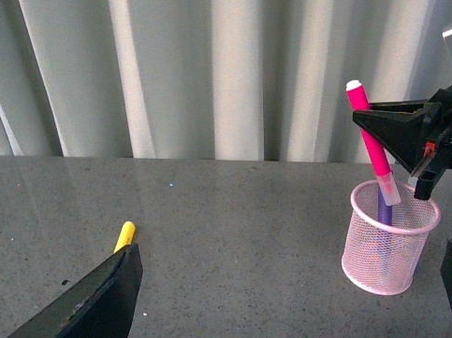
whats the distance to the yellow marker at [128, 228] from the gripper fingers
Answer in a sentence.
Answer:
Measured at the fingertips, my distance to the yellow marker at [128, 228] is 40.9 cm.
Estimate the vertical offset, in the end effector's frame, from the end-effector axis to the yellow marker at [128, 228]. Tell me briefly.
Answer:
It's 22.2 cm down.
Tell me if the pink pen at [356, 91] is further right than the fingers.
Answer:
yep
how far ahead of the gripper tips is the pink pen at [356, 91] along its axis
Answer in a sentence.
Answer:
The forward distance from the fingertips along the gripper's pointing direction to the pink pen at [356, 91] is 22.9 cm.
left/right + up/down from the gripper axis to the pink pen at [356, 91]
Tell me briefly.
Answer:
You'd move 7.8 cm right and 2.3 cm down.
